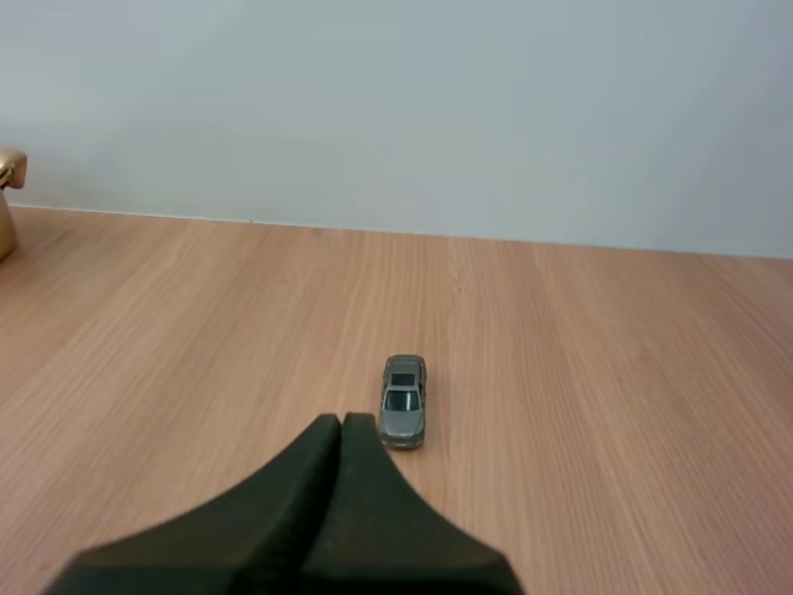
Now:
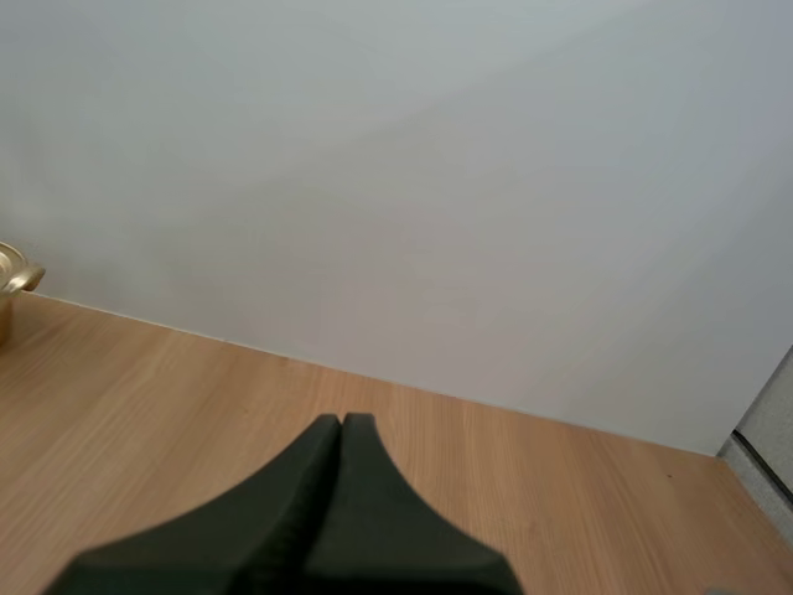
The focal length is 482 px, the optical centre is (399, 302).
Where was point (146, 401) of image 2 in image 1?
[171, 284]
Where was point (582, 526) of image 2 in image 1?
[706, 346]
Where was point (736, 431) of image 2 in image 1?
out of view
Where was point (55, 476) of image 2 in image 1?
[79, 363]
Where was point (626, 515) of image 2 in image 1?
[757, 330]
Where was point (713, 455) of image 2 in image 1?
out of view
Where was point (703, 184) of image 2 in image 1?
out of view
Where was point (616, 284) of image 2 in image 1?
[715, 45]
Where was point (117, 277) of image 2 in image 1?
[116, 168]
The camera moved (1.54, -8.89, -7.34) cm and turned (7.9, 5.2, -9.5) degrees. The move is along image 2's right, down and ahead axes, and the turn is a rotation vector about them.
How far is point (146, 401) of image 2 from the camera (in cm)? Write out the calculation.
In image 1: (171, 284)
Lens distortion: small
With the camera's turn undone = (171, 284) rotated by (-7.9, -5.2, 9.5) degrees = (116, 308)
Shift in y = 308 - 401 = -93 px
Pixels from centre = 308 - 302 = 6 px
Depth = (focal length · move down - pixels from centre · move ahead) / shift = (482 · (-8.89) - 6 · (-7.34)) / (-93) = (-4284.98 - (-44.04)) / (-93) = -4240.94 / (-93) = 45.6 cm
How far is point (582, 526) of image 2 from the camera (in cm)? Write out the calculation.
In image 1: (706, 346)
Lens distortion: small
With the camera's turn undone = (706, 346) rotated by (-7.9, -5.2, 9.5) degrees = (639, 456)
Shift in y = 456 - 526 = -70 px
Pixels from centre = 456 - 302 = 154 px
Depth = (focal length · move down - pixels from centre · move ahead) / shift = (482 · (-8.89) - 154 · (-7.34)) / (-70) = (-4284.98 - (-1130.36)) / (-70) = -3154.62 / (-70) = 45.1 cm
